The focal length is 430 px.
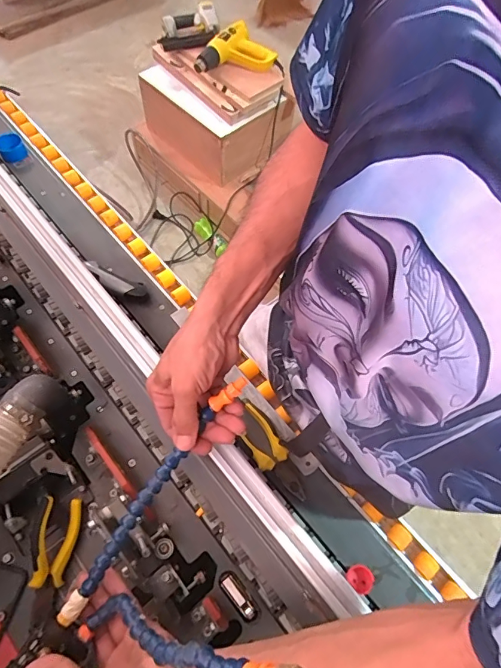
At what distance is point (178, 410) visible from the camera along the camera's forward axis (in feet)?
1.293

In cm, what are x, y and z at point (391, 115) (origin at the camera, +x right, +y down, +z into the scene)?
(7.7, -11.9, 23.2)

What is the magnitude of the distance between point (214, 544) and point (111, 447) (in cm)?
19.2

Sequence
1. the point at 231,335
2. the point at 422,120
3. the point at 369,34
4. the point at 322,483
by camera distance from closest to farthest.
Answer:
the point at 422,120 < the point at 369,34 < the point at 231,335 < the point at 322,483

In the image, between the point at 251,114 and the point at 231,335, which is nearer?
the point at 231,335

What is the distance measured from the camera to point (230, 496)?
1.553 feet

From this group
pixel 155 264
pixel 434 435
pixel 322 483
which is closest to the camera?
pixel 434 435

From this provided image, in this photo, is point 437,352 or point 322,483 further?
point 322,483

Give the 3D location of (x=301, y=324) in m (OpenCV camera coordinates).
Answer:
(0.046, -0.008, 0.386)

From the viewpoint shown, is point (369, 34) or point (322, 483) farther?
point (322, 483)

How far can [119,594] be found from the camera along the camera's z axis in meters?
0.419

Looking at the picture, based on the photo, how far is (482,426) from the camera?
0.247 m

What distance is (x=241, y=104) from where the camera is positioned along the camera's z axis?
144.2 cm

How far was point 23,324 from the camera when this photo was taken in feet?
2.240

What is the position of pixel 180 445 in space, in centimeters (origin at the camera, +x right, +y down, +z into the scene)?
(-6.8, 10.8, 41.3)

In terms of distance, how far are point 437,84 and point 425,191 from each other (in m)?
0.049

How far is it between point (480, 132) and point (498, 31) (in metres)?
0.037

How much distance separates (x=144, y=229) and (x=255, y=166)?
508 millimetres

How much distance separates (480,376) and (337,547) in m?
0.412

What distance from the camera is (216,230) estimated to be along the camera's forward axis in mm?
1614

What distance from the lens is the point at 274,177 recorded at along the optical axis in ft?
1.411

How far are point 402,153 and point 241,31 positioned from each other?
1.518m

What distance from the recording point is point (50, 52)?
7.304 feet
